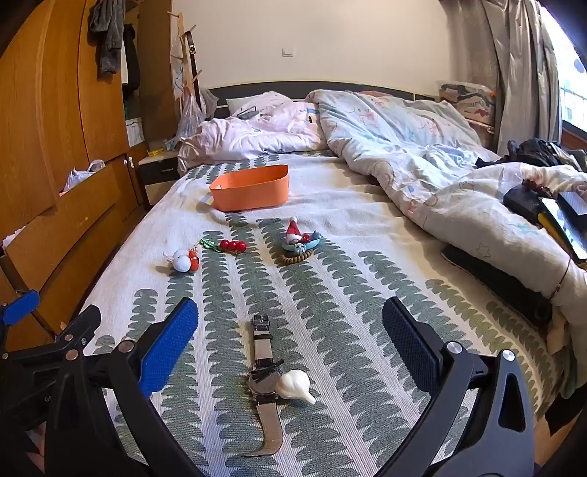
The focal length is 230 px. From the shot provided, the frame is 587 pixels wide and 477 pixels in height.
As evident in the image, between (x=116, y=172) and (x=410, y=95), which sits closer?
(x=116, y=172)

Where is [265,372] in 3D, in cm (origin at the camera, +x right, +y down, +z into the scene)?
(-2.6, 14.4, 20.7)

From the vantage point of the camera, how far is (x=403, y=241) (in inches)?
15.56

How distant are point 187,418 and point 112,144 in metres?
1.60

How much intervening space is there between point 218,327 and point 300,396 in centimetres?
14.6

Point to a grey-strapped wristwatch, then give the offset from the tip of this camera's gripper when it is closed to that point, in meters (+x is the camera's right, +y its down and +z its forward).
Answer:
(265, 371), offset (-0.027, 0.106, 0.078)

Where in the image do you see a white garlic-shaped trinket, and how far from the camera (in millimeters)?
(295,383), 176 millimeters

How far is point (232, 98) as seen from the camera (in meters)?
1.47

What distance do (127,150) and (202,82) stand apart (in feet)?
2.59

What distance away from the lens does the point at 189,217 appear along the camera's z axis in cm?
52.6

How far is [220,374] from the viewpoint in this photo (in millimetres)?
214

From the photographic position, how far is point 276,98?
1.27m

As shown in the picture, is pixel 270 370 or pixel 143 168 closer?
pixel 270 370

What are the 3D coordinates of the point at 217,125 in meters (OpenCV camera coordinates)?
(-0.336, -0.512, 0.931)

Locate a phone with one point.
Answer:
[561,220]

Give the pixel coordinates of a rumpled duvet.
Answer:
[422,147]

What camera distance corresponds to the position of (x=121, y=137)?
1.16 m

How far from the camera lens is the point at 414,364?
6.9 cm

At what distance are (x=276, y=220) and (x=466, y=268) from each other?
39.0cm

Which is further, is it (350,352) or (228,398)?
(350,352)

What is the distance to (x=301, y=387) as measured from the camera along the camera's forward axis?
6.91 inches
